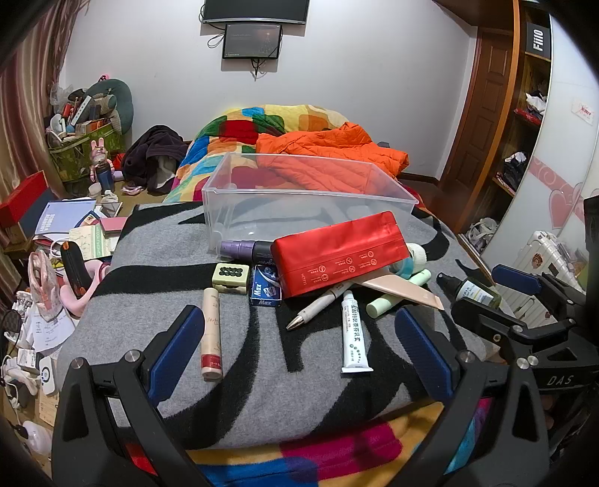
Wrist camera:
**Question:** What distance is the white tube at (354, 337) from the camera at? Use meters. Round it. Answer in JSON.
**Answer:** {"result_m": 0.17}

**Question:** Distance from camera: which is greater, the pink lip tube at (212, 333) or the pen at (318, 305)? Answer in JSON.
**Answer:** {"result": "pen"}

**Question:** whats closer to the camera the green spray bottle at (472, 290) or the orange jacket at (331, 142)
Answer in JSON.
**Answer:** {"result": "green spray bottle"}

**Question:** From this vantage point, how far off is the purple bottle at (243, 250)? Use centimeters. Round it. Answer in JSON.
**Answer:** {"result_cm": 24}

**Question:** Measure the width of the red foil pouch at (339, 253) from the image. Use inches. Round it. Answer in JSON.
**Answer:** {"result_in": 2}

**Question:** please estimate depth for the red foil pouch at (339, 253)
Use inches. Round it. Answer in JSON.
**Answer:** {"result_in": 8}

